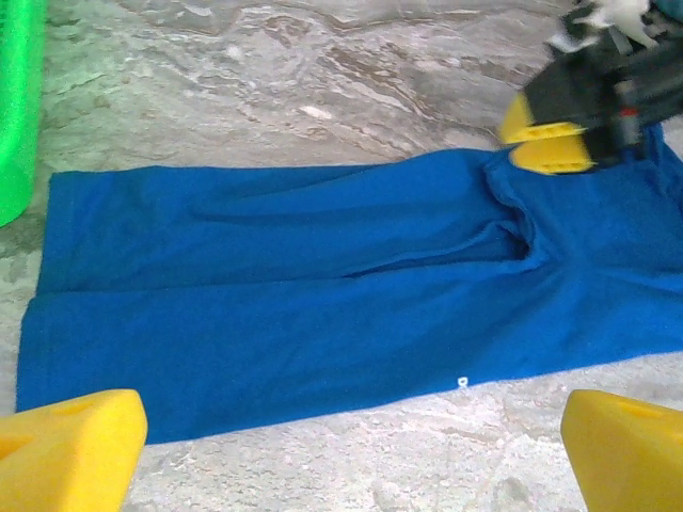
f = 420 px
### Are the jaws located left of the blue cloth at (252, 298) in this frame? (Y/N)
N

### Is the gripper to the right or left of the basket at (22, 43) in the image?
Right

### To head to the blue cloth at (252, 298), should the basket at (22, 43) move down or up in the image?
Down

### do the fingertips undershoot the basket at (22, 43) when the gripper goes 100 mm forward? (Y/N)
Y

